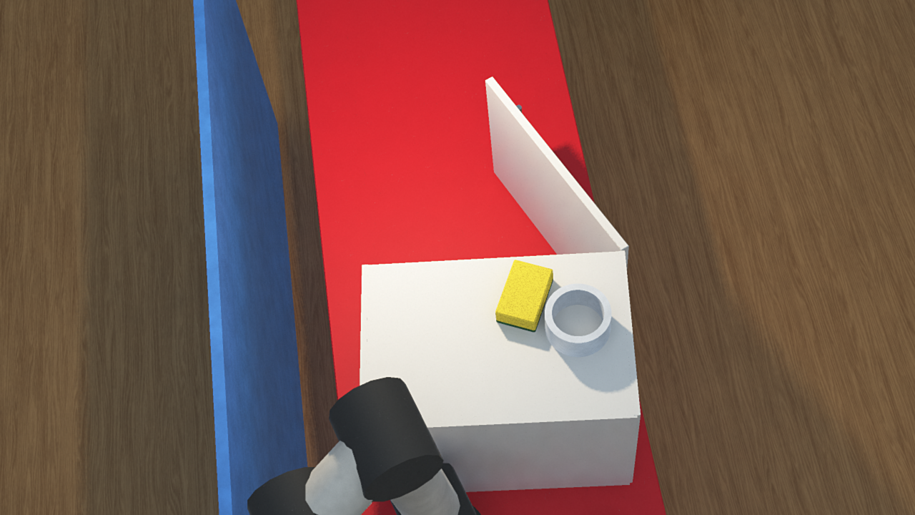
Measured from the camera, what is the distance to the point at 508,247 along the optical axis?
2.329 metres

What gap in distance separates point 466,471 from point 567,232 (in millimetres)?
443

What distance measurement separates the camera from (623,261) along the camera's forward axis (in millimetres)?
1975

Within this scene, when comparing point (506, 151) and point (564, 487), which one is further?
point (506, 151)

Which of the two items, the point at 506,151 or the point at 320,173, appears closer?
the point at 506,151

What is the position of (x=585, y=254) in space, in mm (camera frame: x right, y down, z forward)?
(195, -4, 1986)

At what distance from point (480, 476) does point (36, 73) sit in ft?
6.709

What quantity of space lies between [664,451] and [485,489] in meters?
0.843

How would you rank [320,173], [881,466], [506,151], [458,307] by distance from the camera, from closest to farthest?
[458,307] → [506,151] → [320,173] → [881,466]

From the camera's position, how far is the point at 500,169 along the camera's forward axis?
2.363 meters

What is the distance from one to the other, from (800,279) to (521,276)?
1288 millimetres

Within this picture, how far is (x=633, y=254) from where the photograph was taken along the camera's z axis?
10.121 ft

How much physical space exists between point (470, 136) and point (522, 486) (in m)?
0.704

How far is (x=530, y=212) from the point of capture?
2.328 m

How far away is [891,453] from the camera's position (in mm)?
2797

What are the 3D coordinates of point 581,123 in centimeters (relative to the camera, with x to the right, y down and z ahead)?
(31.4, -33.9, 328.1)

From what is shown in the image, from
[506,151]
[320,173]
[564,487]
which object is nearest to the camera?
[564,487]

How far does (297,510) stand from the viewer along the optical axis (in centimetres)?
158.8

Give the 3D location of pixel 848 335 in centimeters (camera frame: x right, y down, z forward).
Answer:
(88.5, 17.6, 294.0)

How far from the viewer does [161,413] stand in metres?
2.974

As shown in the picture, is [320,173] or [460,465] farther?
[320,173]

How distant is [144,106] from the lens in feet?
11.198

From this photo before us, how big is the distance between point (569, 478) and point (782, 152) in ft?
4.674
